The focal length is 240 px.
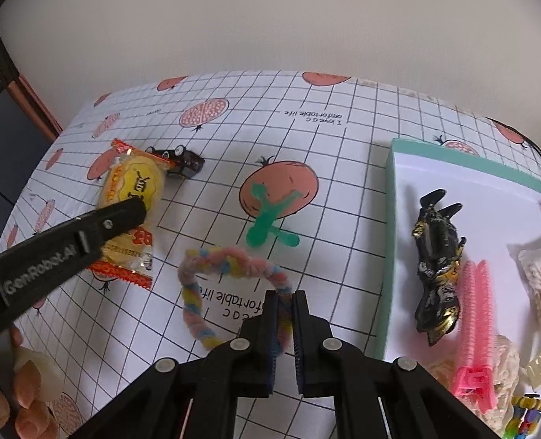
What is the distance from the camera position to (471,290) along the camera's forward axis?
4.36 inches

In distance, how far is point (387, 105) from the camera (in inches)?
9.82

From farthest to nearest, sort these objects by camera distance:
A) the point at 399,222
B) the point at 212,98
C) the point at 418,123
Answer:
the point at 212,98
the point at 418,123
the point at 399,222

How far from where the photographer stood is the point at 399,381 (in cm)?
5.3

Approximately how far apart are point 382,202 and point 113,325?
267mm

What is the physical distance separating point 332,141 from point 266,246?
0.418ft

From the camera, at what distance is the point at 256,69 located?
336 millimetres

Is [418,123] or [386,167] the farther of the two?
[418,123]

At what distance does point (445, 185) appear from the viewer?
0.18 m

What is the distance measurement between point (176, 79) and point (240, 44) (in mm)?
148

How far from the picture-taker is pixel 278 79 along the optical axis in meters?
0.31

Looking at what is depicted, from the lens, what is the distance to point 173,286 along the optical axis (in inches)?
7.28

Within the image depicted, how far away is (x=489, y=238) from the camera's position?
0.481ft

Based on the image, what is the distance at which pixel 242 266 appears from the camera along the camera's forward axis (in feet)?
0.39

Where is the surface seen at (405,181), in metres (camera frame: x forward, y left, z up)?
(0.189, -0.119, 0.035)

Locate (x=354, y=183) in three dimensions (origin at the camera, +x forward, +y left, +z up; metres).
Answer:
(0.201, -0.073, 0.032)

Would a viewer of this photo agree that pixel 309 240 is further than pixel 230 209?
No

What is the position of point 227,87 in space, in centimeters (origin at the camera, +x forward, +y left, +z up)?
(32.6, 6.8, 20.2)

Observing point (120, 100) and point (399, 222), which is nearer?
point (399, 222)

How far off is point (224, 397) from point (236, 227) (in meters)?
0.16

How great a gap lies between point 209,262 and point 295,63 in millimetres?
328

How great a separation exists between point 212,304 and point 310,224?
9.9 centimetres

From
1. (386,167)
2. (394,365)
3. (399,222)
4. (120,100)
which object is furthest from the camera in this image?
(120,100)
